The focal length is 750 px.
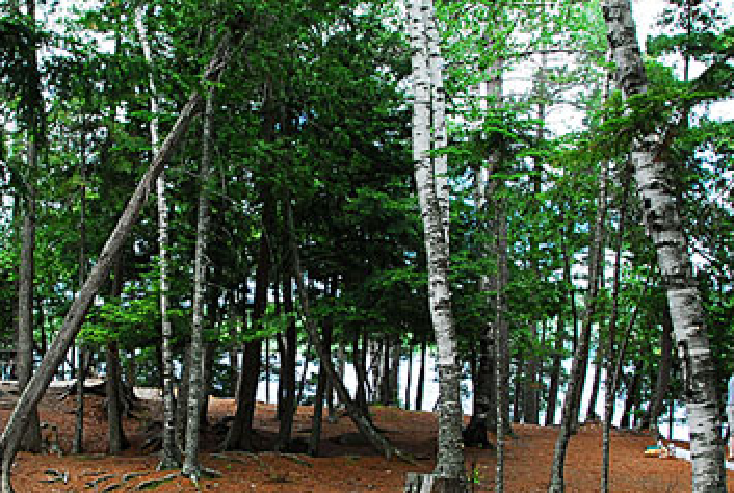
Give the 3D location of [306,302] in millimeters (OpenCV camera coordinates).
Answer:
(-1303, 1181, 15484)

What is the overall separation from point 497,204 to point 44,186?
7.27 m

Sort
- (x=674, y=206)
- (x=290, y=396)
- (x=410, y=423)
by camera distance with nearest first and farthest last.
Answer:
(x=674, y=206)
(x=290, y=396)
(x=410, y=423)

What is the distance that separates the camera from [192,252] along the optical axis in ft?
52.5

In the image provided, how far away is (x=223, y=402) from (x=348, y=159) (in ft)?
45.4

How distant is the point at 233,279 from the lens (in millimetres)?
17114

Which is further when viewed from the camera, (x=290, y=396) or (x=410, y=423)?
(x=410, y=423)

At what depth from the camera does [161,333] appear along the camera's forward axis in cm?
1474

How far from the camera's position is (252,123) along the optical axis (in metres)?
14.8

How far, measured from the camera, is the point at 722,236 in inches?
707

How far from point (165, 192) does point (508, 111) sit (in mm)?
6967

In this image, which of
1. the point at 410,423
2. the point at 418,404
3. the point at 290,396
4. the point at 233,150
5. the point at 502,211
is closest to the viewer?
the point at 502,211

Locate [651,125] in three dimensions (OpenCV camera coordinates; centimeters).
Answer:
(204, -87, 591)

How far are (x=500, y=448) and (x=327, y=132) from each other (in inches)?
286

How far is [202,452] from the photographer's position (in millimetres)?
16416

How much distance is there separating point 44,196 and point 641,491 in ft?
39.4

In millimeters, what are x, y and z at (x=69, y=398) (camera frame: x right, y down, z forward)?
(-9291, 4742, 22088)

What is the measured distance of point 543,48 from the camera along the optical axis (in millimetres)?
19945

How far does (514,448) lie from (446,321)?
37.6 ft

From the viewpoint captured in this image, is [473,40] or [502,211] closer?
[502,211]

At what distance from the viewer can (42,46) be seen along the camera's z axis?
5.89m

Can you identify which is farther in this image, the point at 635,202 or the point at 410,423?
the point at 410,423

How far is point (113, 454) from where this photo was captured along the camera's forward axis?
51.4ft
